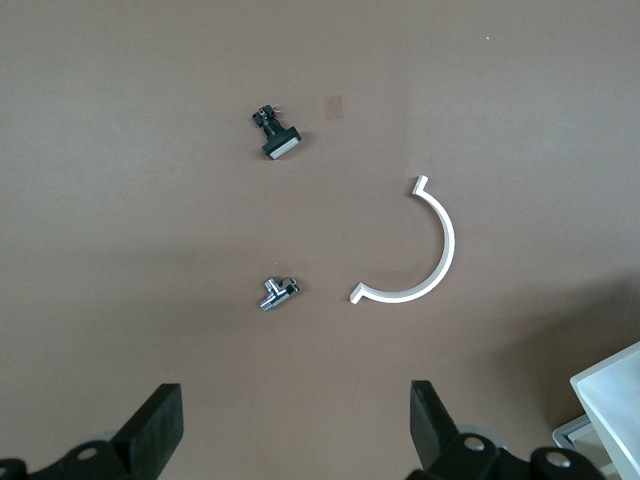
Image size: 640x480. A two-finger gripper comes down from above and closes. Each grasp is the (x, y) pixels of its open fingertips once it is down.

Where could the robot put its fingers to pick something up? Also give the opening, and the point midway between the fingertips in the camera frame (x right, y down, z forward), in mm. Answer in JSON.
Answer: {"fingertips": [[264, 272], [287, 304]], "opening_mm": 57, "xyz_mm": [-66, 62, 545]}

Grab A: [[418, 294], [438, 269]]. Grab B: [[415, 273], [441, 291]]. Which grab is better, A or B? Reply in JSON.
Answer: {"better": "B", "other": "too_narrow"}

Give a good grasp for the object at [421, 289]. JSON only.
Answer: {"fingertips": [[430, 263], [449, 274]]}

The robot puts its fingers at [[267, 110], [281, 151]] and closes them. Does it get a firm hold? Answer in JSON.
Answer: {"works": false, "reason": "too_narrow"}

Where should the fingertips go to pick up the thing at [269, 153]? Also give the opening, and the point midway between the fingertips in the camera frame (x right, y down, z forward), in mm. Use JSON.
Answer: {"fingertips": [[255, 153], [304, 124]], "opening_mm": 75, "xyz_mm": [-57, -139, 511]}

